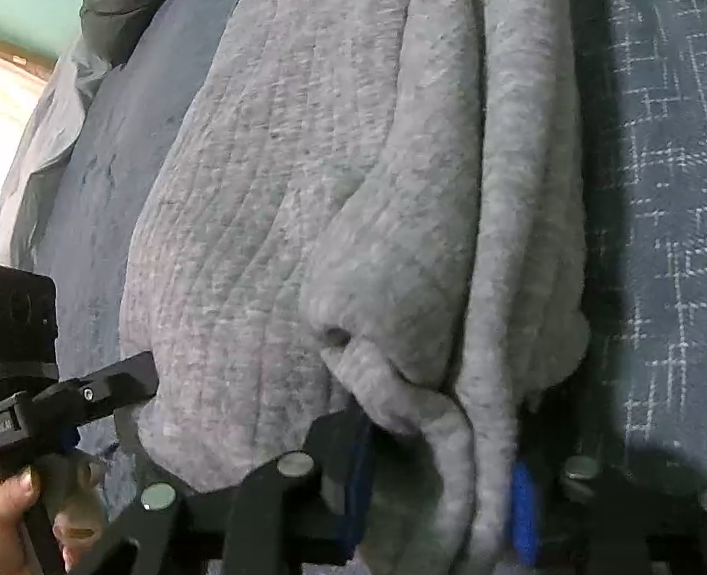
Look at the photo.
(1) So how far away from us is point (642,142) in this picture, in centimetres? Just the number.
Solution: 10.7
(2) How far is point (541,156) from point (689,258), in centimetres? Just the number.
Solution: 4.8
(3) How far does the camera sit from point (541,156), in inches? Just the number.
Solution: 3.8
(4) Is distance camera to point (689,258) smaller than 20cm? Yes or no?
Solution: Yes.
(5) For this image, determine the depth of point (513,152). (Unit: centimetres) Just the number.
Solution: 9.7
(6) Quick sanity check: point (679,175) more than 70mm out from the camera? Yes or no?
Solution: Yes.
